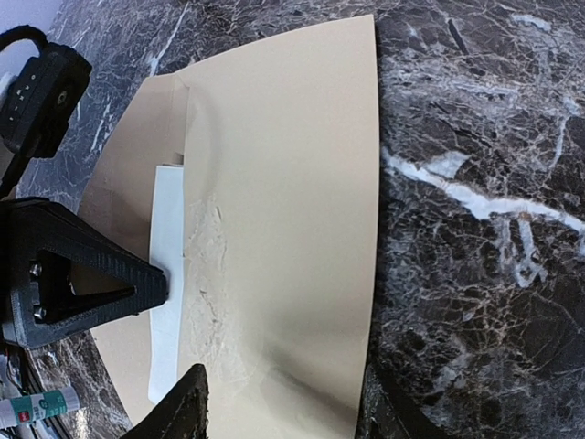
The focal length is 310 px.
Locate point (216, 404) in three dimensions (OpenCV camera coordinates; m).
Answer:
(-0.031, 0.084, 0.124)

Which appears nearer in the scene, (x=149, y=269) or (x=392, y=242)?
(x=392, y=242)

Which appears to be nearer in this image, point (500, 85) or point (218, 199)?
point (500, 85)

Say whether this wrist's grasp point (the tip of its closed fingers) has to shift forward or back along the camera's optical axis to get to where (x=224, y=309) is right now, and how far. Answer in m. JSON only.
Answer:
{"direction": "forward", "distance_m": 0.030}

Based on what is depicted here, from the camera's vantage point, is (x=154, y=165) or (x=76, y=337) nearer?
(x=154, y=165)

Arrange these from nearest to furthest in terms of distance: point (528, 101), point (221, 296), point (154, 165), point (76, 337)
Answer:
point (528, 101) → point (221, 296) → point (154, 165) → point (76, 337)

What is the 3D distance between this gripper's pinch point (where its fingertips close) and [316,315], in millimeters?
25

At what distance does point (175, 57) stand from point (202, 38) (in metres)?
0.022

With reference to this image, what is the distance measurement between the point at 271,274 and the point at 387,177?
5.3 cm

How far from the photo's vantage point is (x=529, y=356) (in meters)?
0.071

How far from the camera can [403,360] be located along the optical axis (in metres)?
0.092

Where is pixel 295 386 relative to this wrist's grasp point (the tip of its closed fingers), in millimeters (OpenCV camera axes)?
(4, 10, 12)

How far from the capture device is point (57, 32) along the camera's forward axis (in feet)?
1.127

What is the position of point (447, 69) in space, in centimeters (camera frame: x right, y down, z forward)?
(5.6, -5.2, 9.0)

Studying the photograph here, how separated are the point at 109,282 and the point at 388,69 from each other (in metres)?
0.154

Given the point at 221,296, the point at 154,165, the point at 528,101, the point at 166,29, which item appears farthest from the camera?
the point at 166,29

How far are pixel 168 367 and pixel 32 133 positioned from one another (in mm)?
130

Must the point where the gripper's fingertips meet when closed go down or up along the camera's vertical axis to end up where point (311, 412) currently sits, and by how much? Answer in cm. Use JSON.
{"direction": "down", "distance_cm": 2.0}

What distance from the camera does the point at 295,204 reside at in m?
0.111

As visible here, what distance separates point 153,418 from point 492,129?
0.415 ft

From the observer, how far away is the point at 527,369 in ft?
0.231

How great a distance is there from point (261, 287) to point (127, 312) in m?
0.071

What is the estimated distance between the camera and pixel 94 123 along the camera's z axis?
20.8 cm

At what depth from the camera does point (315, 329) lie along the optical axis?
104 millimetres

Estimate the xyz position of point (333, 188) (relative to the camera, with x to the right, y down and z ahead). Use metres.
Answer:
(0.017, -0.011, 0.105)

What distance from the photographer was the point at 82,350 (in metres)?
0.199

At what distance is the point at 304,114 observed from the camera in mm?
112
